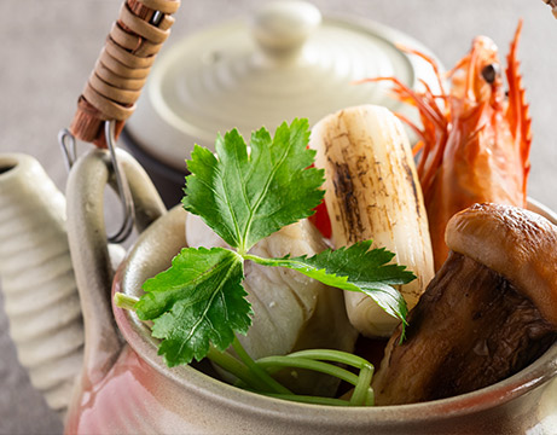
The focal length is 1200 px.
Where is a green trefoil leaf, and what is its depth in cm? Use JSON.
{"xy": [354, 273], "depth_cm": 20.9}
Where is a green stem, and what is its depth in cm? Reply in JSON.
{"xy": [307, 365], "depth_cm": 20.8}
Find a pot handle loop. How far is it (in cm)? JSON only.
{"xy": [98, 248], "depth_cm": 24.2}
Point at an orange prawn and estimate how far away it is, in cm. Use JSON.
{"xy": [469, 135], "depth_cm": 25.5}
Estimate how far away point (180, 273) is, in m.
0.203
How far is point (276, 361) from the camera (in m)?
0.209
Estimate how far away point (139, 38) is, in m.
0.239
